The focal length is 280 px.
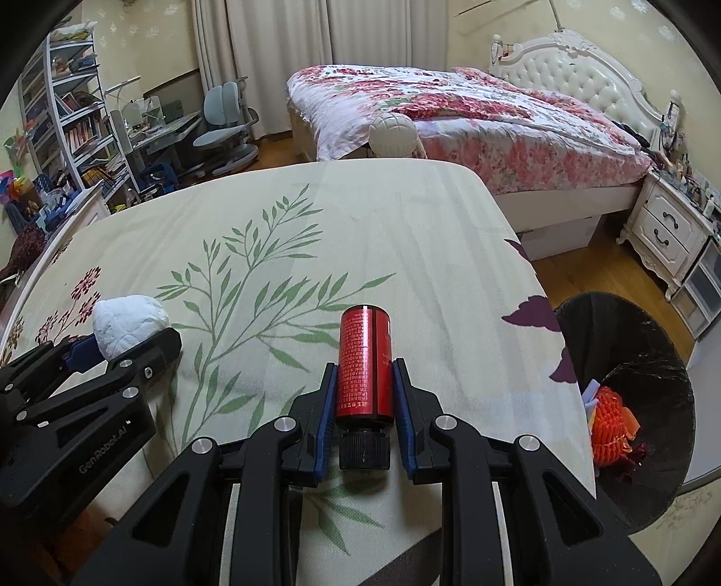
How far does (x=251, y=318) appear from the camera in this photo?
0.153 metres

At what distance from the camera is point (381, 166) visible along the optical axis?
0.276 metres

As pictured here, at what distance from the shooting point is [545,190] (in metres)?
0.705

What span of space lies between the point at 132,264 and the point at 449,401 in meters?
0.297

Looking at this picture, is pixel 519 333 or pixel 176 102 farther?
pixel 176 102

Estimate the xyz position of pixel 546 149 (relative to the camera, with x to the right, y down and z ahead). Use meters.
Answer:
(0.528, -0.443, 0.579)

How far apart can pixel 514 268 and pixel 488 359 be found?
0.079 metres

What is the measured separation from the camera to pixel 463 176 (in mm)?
265

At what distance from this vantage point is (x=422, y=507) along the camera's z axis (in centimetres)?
8.9

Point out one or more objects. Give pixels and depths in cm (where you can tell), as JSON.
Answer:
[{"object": "bed", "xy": [406, 217], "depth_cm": 21.1}, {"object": "red bottle", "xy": [364, 361], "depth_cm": 10.9}, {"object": "black trash bin", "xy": [631, 361]}]

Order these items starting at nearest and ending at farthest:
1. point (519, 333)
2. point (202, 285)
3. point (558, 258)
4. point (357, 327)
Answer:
point (357, 327)
point (519, 333)
point (202, 285)
point (558, 258)

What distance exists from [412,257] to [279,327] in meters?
0.096

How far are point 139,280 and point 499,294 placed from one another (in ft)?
0.938

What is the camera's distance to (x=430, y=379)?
0.126 metres

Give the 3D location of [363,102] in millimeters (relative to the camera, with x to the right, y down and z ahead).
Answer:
(-2, -467, 522)

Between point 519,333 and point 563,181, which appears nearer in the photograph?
point 519,333

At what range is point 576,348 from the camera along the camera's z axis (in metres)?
0.240

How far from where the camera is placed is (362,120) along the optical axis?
47.8 centimetres
